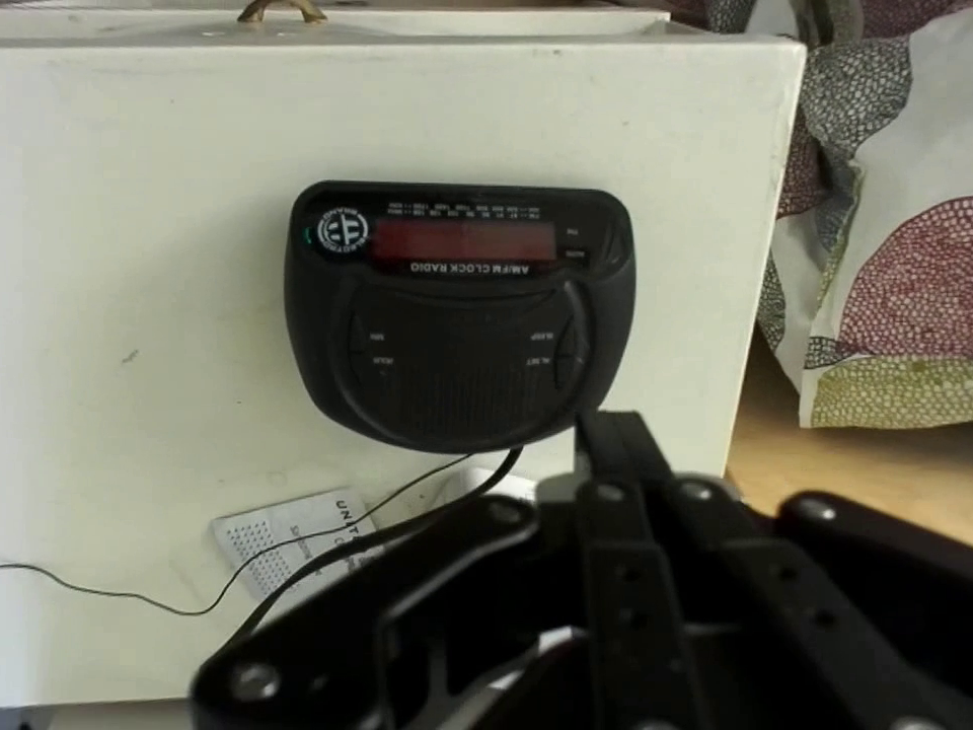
Checking the flat white box near x=313, y=519 against the black clock radio near x=455, y=396, the one with less depth is the black clock radio.
The black clock radio near x=455, y=396 is roughly 13.2 cm across.
The distance separating the white nightstand near x=81, y=253 and the flat white box near x=313, y=519 is roughly 16.2 cm.
